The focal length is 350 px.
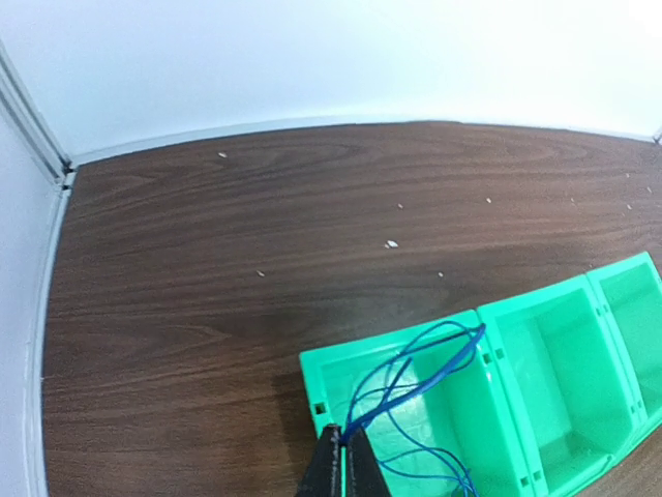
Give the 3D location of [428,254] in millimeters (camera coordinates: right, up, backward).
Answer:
(87, 5, -333)

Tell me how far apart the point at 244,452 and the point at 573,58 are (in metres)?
0.628

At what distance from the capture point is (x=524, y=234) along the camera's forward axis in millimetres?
359

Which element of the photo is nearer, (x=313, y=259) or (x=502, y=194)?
(x=313, y=259)

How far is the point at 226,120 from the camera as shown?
0.396 m

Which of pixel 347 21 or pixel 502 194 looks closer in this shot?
pixel 347 21

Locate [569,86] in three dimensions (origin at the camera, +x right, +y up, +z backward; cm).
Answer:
(36.5, 27.4, -42.5)

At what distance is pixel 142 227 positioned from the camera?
12.48 inches

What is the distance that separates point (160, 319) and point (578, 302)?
1.192 ft

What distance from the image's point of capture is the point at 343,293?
0.306 meters

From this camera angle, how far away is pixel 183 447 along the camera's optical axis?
230mm

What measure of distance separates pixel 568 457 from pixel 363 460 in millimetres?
301

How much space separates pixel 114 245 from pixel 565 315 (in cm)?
43.9

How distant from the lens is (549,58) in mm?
376

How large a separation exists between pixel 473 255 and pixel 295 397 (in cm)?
22.0

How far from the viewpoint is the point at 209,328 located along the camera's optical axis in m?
0.279

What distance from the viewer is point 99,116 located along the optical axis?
334 mm

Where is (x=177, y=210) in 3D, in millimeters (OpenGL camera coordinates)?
(-167, 50, -329)

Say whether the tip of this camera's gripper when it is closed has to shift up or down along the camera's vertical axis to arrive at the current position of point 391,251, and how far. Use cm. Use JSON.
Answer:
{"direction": "up", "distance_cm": 6.1}

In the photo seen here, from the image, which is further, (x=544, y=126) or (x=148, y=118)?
(x=544, y=126)

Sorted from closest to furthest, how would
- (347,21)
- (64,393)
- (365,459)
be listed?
(365,459) < (64,393) < (347,21)

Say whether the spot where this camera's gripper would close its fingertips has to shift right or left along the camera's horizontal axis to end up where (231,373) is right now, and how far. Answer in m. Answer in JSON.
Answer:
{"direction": "left", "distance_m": 0.089}

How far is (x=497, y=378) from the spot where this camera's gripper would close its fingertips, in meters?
0.152

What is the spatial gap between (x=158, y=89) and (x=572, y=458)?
57.5 cm

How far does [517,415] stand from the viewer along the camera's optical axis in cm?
19.0

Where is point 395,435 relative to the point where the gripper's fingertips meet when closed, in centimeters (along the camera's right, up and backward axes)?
(4.3, -8.7, -15.7)

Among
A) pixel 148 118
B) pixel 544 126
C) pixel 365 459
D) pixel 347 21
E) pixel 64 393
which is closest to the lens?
pixel 365 459
